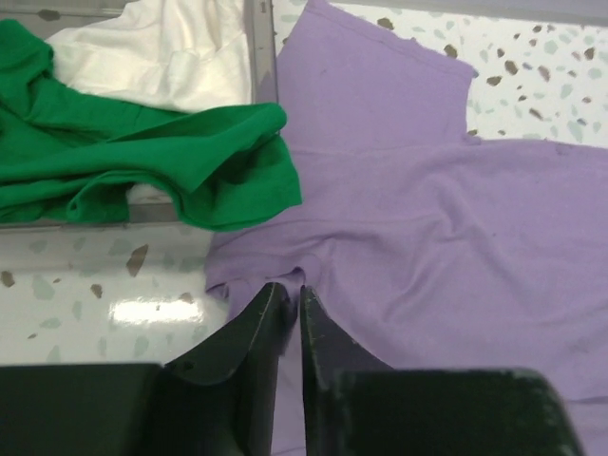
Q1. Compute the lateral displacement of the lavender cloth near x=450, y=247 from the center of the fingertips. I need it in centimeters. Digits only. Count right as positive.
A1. 13.6

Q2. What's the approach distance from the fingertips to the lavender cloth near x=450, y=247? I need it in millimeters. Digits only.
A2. 129

